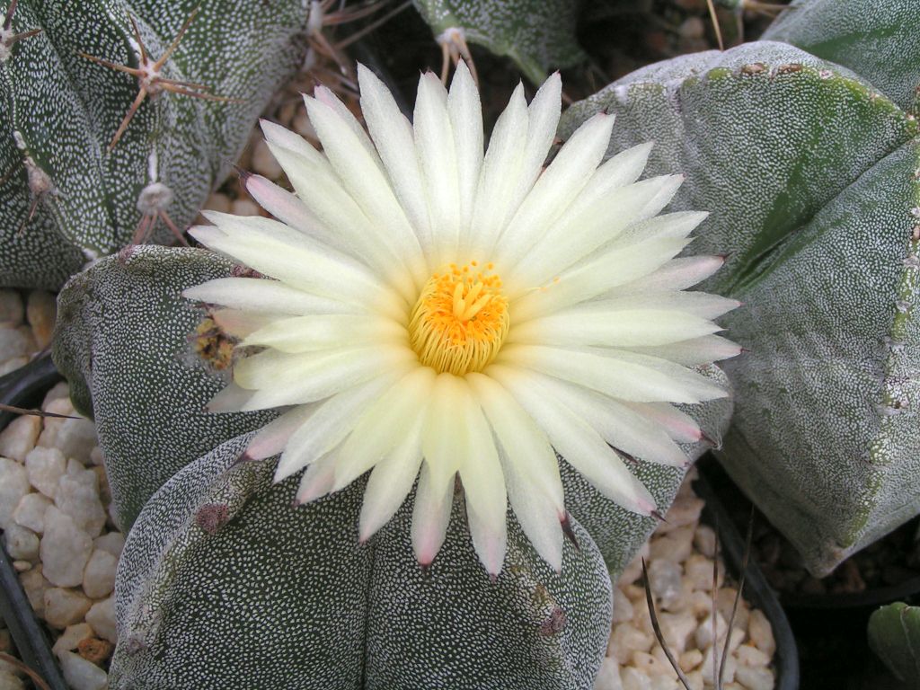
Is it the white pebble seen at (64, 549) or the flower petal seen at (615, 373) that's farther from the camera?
the white pebble
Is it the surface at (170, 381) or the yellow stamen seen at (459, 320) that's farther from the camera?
the surface at (170, 381)
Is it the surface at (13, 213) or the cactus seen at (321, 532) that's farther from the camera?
the surface at (13, 213)
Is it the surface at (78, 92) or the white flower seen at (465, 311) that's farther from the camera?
the surface at (78, 92)
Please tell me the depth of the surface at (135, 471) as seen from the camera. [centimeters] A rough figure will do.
roughly 19cm
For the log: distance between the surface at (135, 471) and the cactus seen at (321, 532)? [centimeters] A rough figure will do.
roughly 4cm
